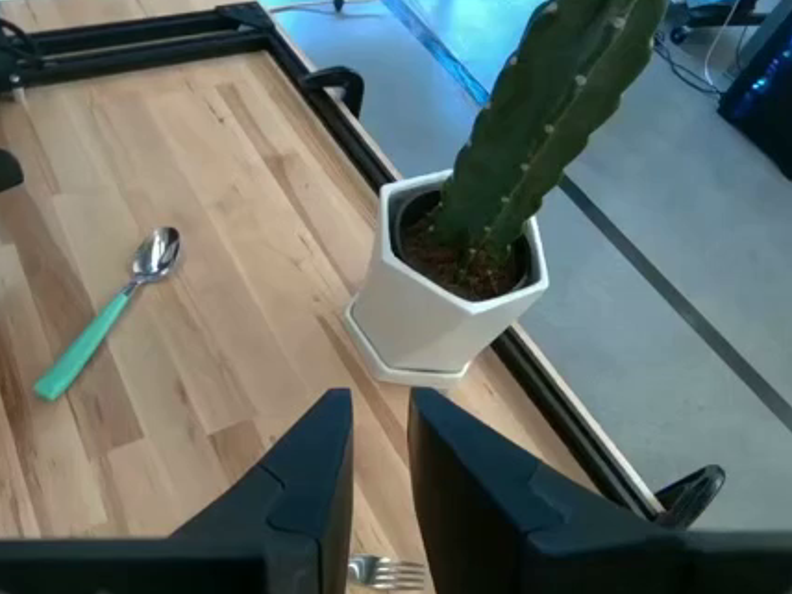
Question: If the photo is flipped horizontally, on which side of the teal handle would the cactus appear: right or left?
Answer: left

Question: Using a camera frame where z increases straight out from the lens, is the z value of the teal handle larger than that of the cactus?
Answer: yes

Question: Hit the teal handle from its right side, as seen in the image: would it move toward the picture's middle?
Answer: no

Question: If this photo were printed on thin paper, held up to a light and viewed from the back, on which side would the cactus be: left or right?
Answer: left

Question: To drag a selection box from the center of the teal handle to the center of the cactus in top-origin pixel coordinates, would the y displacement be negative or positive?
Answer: negative

